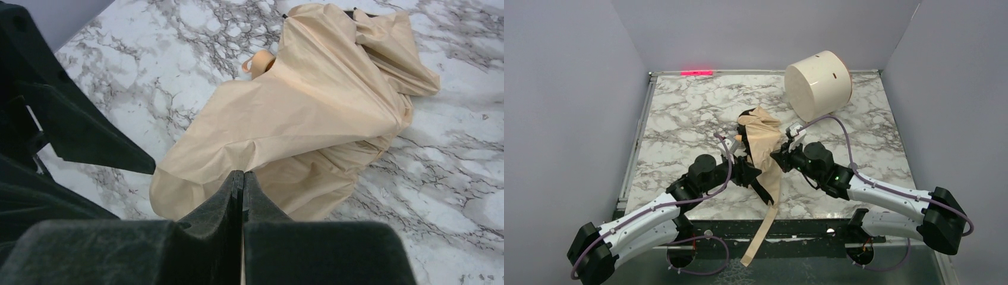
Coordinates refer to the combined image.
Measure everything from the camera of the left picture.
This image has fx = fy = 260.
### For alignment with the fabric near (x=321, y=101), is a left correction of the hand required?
No

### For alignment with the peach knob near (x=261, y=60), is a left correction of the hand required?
No

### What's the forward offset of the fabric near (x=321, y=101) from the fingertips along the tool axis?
8.0 centimetres

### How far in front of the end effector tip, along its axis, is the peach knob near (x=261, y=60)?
18.9 centimetres

